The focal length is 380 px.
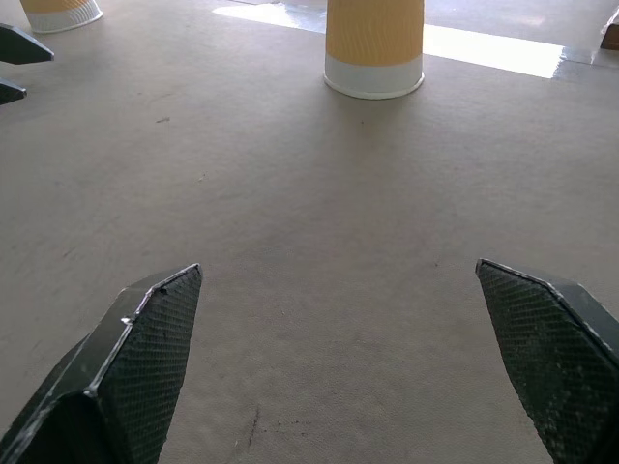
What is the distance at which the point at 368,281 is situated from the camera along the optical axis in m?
0.148

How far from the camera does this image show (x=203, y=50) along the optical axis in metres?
0.323

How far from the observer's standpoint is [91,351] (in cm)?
6.2

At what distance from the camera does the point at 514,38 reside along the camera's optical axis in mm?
292

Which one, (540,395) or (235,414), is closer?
(540,395)

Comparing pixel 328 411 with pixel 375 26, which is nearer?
pixel 328 411

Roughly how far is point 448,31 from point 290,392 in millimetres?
313

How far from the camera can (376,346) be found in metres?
0.130

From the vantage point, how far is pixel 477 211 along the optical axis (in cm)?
16.7

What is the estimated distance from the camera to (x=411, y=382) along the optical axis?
0.394ft

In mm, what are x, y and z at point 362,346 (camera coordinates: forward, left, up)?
(130, -20, -38)

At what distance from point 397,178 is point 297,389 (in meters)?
0.111

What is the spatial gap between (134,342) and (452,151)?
182 millimetres

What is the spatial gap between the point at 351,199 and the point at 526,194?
7.8 centimetres

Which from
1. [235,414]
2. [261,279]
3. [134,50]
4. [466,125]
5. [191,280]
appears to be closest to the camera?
[191,280]

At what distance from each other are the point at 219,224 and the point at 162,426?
0.366 feet

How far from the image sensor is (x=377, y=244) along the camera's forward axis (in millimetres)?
160

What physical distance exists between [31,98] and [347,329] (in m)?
0.288

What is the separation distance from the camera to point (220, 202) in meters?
0.187

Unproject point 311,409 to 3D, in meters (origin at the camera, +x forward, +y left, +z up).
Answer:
(0.118, -0.003, -0.054)

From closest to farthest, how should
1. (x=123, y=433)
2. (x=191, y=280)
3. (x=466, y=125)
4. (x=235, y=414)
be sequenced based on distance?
(x=123, y=433) → (x=191, y=280) → (x=235, y=414) → (x=466, y=125)

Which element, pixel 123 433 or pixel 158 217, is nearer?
pixel 123 433

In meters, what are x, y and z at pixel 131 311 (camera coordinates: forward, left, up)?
(0.069, 0.031, -0.014)
